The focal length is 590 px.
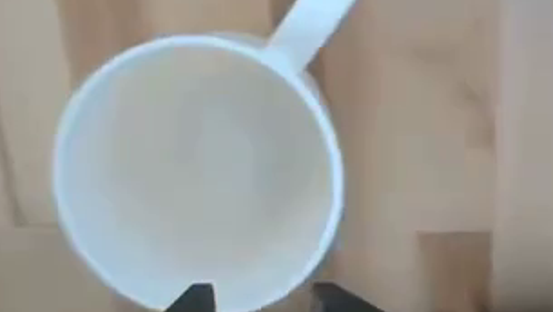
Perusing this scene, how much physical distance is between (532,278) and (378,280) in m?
0.066

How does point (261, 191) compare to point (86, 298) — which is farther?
point (86, 298)

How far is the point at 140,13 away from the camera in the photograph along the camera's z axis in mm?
249

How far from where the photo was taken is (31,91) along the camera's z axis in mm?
259

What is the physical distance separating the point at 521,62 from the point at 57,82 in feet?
0.640

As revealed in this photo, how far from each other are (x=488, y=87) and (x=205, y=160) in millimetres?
118

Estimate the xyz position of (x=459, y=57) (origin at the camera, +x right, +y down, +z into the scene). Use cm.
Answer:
(7.2, -3.9, 25.0)

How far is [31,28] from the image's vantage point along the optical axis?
252 mm

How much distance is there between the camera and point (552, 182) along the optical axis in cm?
26.0

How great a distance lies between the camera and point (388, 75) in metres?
0.252

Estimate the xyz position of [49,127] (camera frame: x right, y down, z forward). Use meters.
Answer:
(-0.105, -0.013, 0.263)

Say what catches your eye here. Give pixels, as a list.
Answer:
- white mug (202,171)

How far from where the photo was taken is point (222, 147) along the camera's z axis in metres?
0.243

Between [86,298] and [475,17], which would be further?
[86,298]

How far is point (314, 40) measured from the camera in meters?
0.244

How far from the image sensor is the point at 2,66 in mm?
257

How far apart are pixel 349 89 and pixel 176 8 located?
0.080 metres
